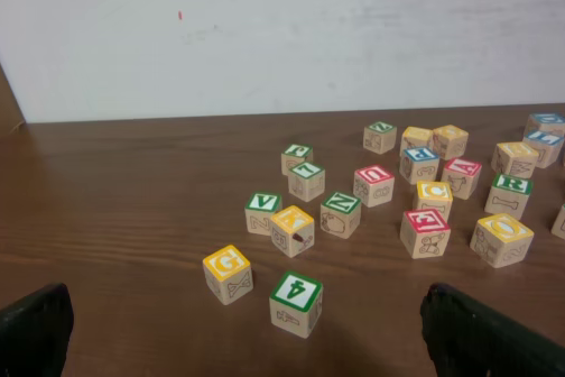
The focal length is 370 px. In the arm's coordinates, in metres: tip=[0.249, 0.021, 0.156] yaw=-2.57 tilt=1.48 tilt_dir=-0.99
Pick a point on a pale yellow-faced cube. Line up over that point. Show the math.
Pale yellow-faced cube: pixel (513, 163)
Spot straight below the gripper: below the picture
Offset right in the picture ≈ 0.279 m
Offset up in the picture ≈ 0.275 m
Picture right, in the arm's axes = (cos(yaw), sin(yaw)) = (cos(-2.57), sin(-2.57)) = (-0.841, -0.541)
Picture up, in the arm's axes = (-sin(yaw), cos(yaw)) = (0.541, -0.841)
Move = offset right × picture right + offset up × picture up = 0.279 × (-0.841, -0.541) + 0.275 × (0.541, -0.841) = (-0.086, -0.382) m
Target = tip + move = (0.249, 0.021) + (-0.086, -0.382) = (0.163, -0.361) m
Distance to move = √((-0.086)² + (-0.382)²) = 0.392 m
Already lined up (within 0.02 m)? 0.392 ≥ 0.02, so no
